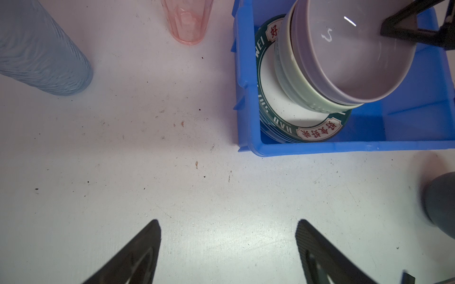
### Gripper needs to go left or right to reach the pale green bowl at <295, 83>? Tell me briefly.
The pale green bowl at <295, 83>? right.

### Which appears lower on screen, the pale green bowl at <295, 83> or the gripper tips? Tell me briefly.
The gripper tips are lower in the photo.

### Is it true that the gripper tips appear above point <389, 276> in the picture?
Yes.

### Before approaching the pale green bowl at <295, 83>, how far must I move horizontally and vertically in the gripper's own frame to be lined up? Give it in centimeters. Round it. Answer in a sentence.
It's 8 centimeters to the right and 6 centimeters up.

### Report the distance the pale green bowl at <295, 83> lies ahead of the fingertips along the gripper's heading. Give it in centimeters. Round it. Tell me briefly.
About 14 centimeters along the axis.

